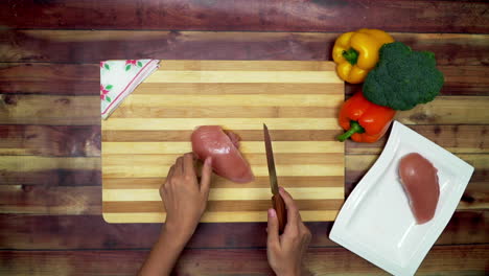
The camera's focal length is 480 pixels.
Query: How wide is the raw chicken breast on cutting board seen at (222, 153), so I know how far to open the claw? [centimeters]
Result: Somewhere near 7.5 centimeters.
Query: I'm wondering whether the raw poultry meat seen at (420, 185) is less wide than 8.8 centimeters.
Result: yes
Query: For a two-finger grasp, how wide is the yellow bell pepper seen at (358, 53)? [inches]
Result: My estimate is 3.3 inches.
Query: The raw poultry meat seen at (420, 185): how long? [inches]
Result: It measures roughly 5.3 inches.
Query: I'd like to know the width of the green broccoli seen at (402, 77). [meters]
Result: It measures about 0.138 meters.
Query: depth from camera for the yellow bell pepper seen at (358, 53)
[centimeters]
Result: The camera is 89.0 centimeters from the yellow bell pepper seen at (358, 53).
